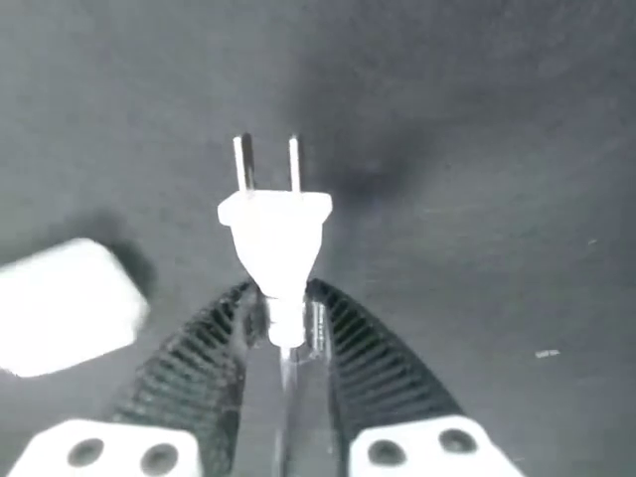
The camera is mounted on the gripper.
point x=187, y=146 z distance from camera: 13.2 centimetres
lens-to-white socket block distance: 14.2 centimetres
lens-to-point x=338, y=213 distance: 14.1 centimetres
